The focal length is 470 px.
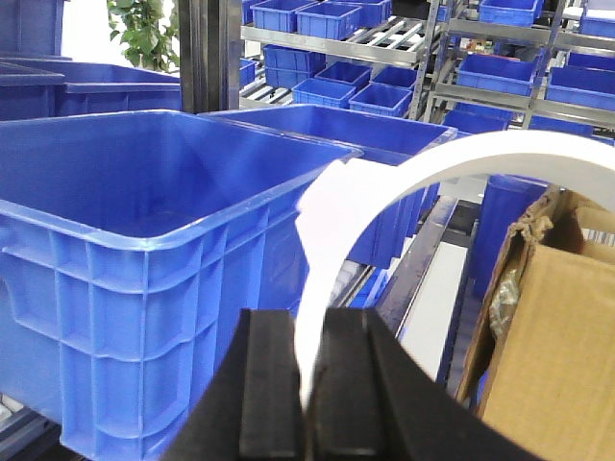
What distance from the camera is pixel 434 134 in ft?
3.034

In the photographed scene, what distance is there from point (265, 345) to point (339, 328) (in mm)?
18

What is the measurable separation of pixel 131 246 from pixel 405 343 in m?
0.419

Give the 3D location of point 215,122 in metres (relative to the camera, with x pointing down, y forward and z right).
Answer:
(-0.124, 0.664, -0.124)

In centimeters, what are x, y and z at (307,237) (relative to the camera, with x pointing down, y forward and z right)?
(0.8, 14.0, 0.1)

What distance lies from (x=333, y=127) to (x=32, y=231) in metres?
0.806

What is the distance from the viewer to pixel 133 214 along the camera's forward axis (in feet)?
2.240

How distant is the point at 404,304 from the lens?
53.2 centimetres

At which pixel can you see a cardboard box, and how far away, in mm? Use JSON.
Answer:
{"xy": [547, 327], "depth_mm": 289}

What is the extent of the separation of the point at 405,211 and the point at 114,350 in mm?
446

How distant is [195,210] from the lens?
72.2cm

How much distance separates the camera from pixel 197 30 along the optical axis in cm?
87.9

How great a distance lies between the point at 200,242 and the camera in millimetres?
294

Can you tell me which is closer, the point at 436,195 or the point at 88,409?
the point at 88,409

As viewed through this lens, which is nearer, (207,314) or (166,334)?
(166,334)

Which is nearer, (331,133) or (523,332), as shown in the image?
(523,332)

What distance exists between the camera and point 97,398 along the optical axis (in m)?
0.298

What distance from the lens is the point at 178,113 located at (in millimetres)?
687
